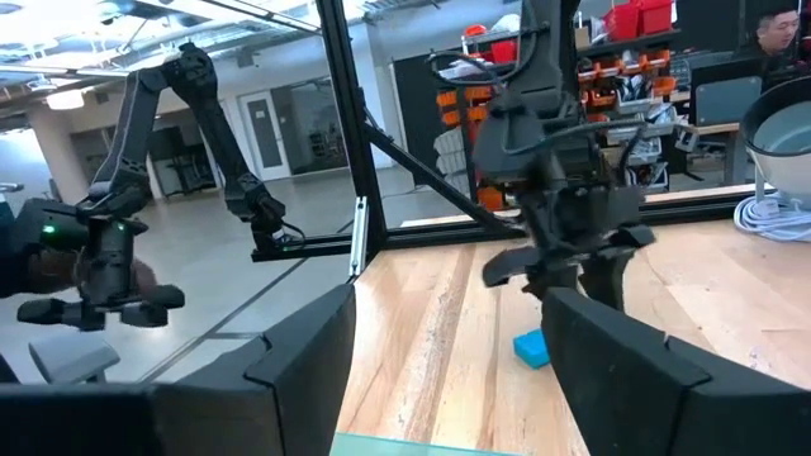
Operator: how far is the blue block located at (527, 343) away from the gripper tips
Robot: The distance separating the blue block located at (527, 343) from the fingertips is 31.9 centimetres.
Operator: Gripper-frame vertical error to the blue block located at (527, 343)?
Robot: For the arm to point straight at the blue block located at (527, 343), its up/down shift in gripper coordinates is 18.7 centimetres down.
